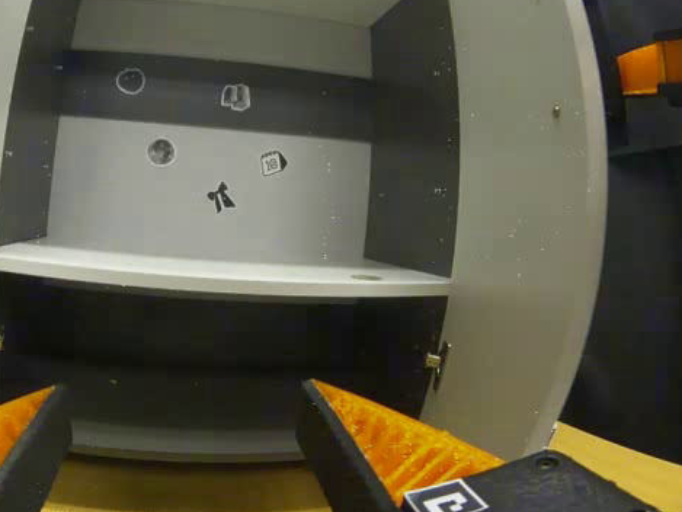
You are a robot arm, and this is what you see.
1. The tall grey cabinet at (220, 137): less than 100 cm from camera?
Yes.
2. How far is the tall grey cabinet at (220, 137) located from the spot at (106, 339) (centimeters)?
38.7 cm.
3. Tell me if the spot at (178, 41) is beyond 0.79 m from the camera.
No.
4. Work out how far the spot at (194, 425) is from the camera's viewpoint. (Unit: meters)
0.479 m.
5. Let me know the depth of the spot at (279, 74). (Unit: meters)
0.667 m.
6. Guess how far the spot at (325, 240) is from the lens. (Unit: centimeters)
74.6 cm.
